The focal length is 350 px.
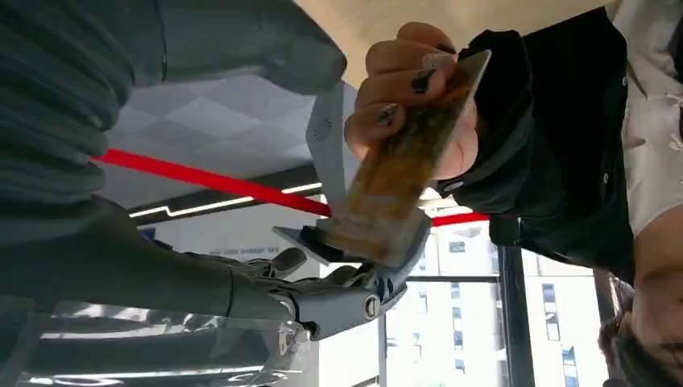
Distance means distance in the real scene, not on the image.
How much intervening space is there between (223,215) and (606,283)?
12.984 ft

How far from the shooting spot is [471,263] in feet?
11.580

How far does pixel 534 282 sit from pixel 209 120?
3068 millimetres

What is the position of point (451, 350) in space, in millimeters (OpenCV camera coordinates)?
(1085, 1531, 3441)

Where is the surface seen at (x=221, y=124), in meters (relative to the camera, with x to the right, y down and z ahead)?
(-0.901, -0.532, 2.587)

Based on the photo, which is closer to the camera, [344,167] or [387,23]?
[387,23]

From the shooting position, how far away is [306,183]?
3585mm

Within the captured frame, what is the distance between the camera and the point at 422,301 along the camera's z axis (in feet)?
12.229

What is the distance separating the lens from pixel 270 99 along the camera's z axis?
7.307 ft

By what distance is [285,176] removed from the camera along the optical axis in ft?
12.435

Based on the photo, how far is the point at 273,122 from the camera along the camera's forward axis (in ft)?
8.390

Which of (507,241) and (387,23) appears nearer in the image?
(387,23)

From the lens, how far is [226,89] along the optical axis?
2090 millimetres

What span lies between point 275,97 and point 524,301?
271.2cm

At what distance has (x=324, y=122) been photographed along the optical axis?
140.4 cm

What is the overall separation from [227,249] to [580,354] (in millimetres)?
3616

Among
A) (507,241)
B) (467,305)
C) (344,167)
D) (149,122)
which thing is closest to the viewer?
(507,241)
